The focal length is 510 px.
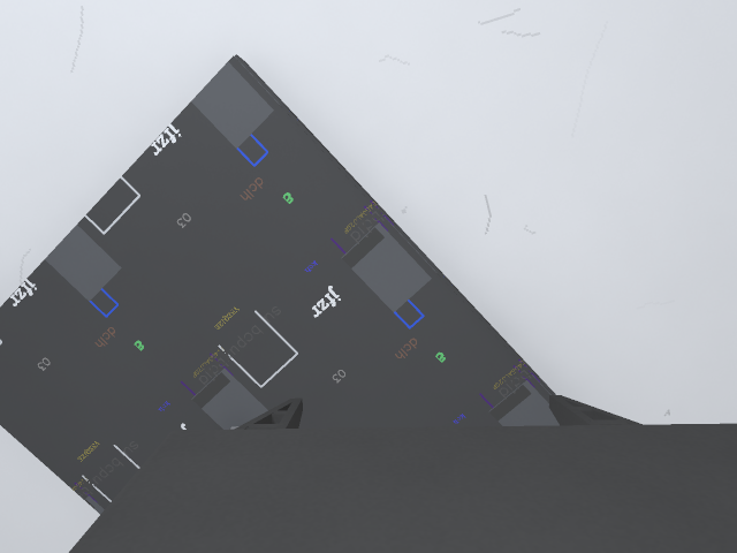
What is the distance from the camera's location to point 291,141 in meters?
0.170

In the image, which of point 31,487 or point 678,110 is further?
point 31,487

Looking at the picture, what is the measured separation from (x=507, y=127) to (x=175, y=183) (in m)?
0.115

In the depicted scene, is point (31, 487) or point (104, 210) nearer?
point (104, 210)

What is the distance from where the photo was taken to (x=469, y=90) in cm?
17.6

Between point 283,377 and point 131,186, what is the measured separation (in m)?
0.085

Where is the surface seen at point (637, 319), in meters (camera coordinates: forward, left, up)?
(0.189, -0.099, -0.016)

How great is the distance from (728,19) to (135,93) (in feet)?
0.662

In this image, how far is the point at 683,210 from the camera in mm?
181

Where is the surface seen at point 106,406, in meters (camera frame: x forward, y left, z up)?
(0.191, 0.097, -0.048)

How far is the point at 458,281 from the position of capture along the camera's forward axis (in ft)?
0.621

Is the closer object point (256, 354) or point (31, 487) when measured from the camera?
point (256, 354)

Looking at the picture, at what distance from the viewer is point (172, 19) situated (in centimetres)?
17.6

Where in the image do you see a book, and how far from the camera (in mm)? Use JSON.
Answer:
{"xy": [241, 305], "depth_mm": 182}

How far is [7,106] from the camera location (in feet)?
0.601

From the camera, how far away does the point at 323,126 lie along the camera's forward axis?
18.0 centimetres

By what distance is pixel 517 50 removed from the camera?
0.569ft

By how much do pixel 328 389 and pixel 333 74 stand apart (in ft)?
0.365
